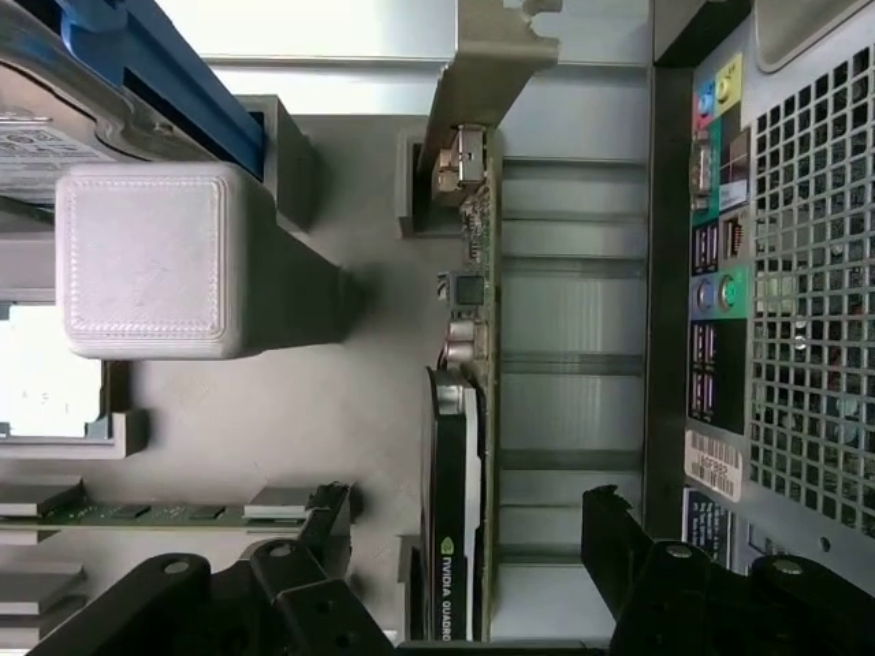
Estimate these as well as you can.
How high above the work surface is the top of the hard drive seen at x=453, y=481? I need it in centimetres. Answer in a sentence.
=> Its top is 7.9 centimetres up.
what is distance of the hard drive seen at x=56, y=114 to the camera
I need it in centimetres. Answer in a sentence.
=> The depth is 10.9 centimetres.
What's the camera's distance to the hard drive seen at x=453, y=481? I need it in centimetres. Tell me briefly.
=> Roughly 14.1 centimetres from the viewpoint.
